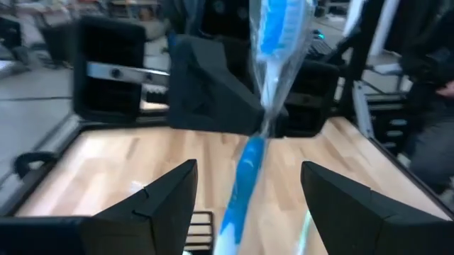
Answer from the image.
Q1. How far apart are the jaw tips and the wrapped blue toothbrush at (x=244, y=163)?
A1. 0.9cm.

